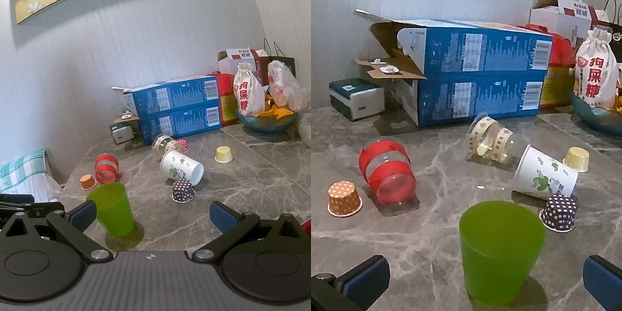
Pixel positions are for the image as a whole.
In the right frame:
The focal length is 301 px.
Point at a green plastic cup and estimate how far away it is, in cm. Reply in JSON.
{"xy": [500, 251], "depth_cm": 23.0}
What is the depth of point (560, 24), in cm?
75.5
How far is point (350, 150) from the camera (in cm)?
47.8
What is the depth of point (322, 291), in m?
0.079
